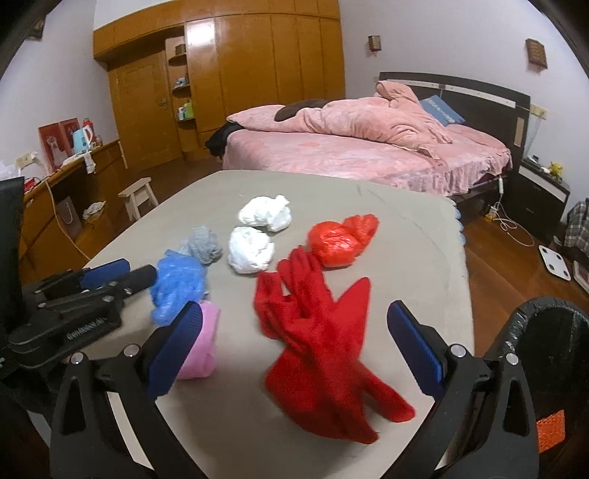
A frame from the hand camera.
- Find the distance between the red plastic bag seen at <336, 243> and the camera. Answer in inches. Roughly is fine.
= 9
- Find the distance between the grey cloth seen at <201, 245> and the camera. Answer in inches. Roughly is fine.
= 10
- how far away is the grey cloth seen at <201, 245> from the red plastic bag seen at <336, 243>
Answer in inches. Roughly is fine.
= 6
